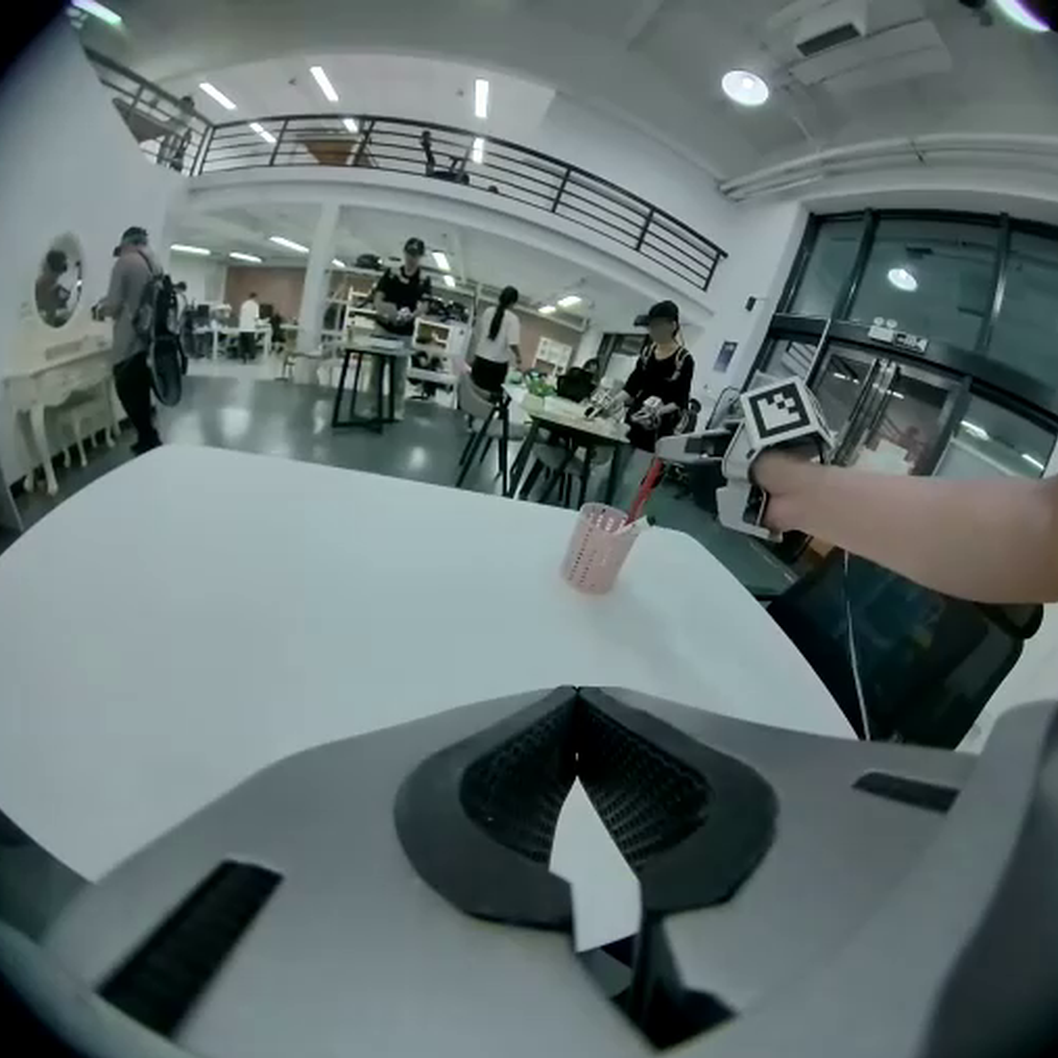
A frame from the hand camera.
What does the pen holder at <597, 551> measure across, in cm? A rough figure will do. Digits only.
8
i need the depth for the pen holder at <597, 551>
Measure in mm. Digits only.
404
